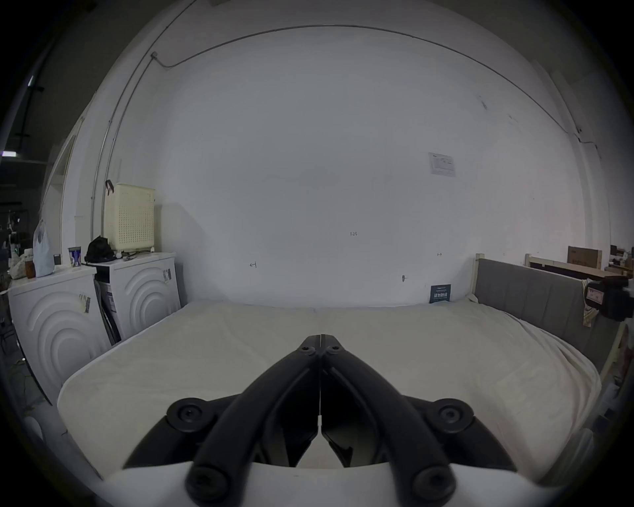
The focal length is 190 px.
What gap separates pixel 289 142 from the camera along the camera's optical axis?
109.6 centimetres

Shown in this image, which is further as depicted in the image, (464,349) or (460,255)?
(460,255)

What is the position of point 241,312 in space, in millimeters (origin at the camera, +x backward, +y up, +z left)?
(-1005, -337, 438)

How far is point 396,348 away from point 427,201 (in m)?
0.943

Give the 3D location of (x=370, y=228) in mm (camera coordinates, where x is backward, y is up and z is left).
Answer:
(-1128, 158, -328)

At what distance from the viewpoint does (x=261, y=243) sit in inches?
46.33

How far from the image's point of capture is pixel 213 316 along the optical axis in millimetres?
905

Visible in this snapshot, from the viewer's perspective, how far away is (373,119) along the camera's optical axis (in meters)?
1.044

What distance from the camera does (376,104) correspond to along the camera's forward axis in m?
1.026

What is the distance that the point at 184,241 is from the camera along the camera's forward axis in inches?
47.81

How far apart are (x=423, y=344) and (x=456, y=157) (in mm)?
1316

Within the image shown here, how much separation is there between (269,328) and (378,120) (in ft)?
4.764

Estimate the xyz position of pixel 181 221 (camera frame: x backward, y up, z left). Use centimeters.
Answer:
(-120.0, 25.5, 105.7)

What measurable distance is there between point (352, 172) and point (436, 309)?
39.55 inches

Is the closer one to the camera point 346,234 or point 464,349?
point 464,349

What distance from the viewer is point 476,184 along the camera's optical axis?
1042mm

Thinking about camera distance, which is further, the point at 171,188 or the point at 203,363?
the point at 171,188

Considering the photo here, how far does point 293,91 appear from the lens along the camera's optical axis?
1.043 m

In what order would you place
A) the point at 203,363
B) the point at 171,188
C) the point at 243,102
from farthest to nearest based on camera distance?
the point at 171,188 > the point at 243,102 > the point at 203,363

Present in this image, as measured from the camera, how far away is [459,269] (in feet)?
3.661

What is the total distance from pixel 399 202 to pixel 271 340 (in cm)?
106.5

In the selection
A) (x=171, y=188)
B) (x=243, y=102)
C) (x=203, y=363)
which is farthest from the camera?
(x=171, y=188)

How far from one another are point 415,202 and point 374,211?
29.8cm
